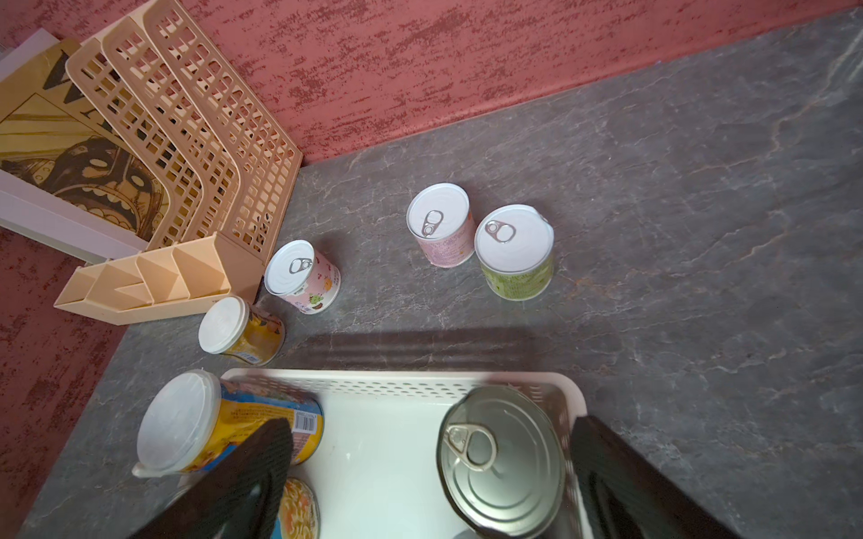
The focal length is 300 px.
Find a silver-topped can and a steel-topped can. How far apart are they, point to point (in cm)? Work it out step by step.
Silver-topped can: pixel (442, 225), depth ≈ 33.9 cm
Steel-topped can: pixel (513, 240), depth ≈ 29.8 cm
Difference in the image plane ≈ 7.1 cm
Depth difference = 33.9 - 29.8 = 4.1 cm
Distance = sqrt(difference in the image plane^2 + depth difference^2) = sqrt(7.1^2 + 4.1^2) = 8.2 cm
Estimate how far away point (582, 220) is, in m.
0.35
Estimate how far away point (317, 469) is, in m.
0.32
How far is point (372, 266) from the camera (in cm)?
42.4
